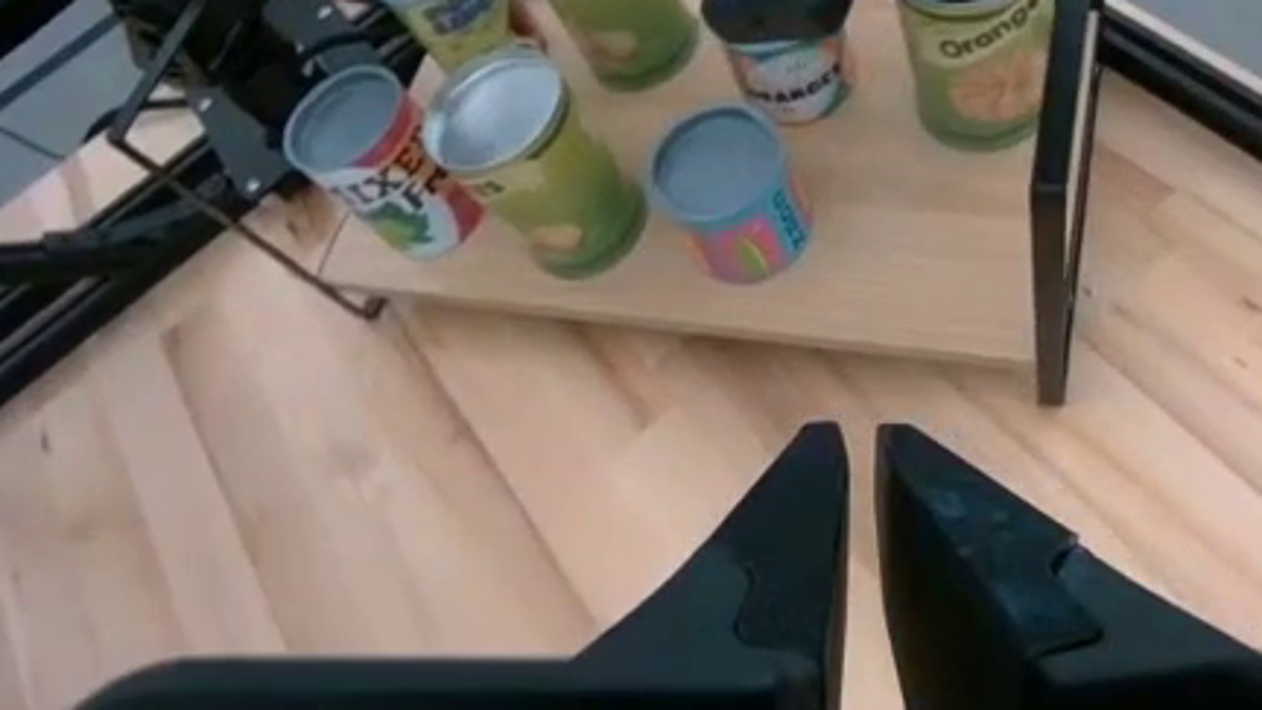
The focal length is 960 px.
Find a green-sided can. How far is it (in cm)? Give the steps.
Position in the image: (509, 141)
Edge pixels: (455, 73), (629, 246)
Span in pixels = √((629 − 455)² + (246 − 73)²) = 245 px
Actual span ≈ 11.5 cm
Depth = focal length × actual span ÷ span in pixels = 960 × 11.5 ÷ 245 = 45.1 cm
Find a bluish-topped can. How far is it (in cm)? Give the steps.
Position in the image: (723, 185)
Edge pixels: (690, 116), (770, 276)
Span in pixels = √((770 − 690)² + (276 − 116)²) = 179 px
Actual span ≈ 8.3 cm
Depth = focal length × actual span ÷ span in pixels = 960 × 8.3 ÷ 179 = 44.5 cm
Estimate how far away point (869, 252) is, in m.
0.452
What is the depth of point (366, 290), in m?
0.532
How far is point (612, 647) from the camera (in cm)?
6.2
